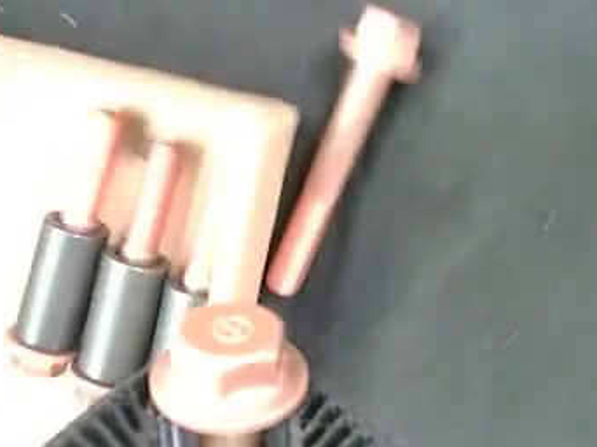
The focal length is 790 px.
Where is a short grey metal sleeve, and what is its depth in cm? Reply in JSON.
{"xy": [63, 262], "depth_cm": 20.2}
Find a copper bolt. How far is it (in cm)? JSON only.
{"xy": [383, 48], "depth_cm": 17.8}
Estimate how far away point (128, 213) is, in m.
0.207
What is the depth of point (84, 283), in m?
0.205
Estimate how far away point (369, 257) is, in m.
0.200
